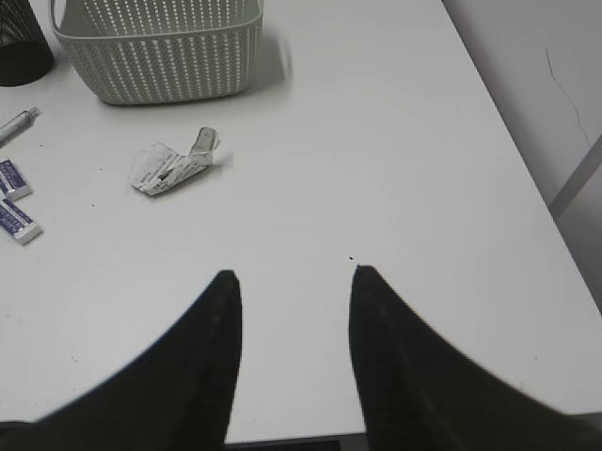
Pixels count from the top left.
Q1. would 10 in of forward travel leave the gripper short of the basket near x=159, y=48
A1. yes

Q2. Along the approach direction, how far is the paper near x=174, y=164 past the fingertips? Give it in inches. Round it.
A2. ~12 in

Q3. To point the jaws dead-on at the basket, how much should they move horizontally and vertically in the gripper's own frame? Give it in inches. Round it.
A3. left 5 in, up 1 in

